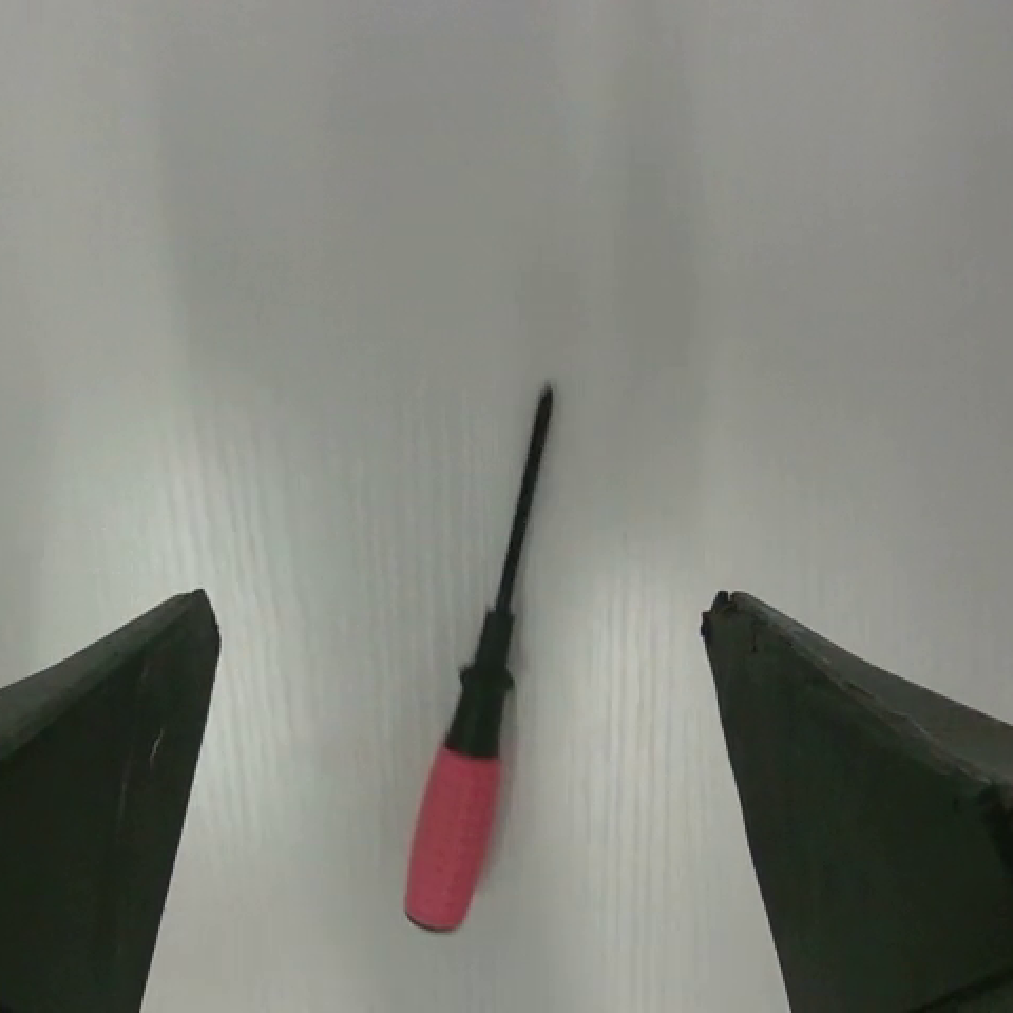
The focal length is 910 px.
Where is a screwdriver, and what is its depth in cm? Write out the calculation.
Position in the image: (452, 828)
Endpoints: (432, 928), (548, 386)
Span in the image = sqrt((548 - 432)^2 + (928 - 386)^2) = 554 px
Physical span ≈ 17.5 cm
Depth = focal length * physical span / span in the image = 910 * 17.5 / 554 = 28.7 cm
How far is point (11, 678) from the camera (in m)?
0.304
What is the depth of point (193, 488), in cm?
29.3
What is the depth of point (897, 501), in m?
0.285
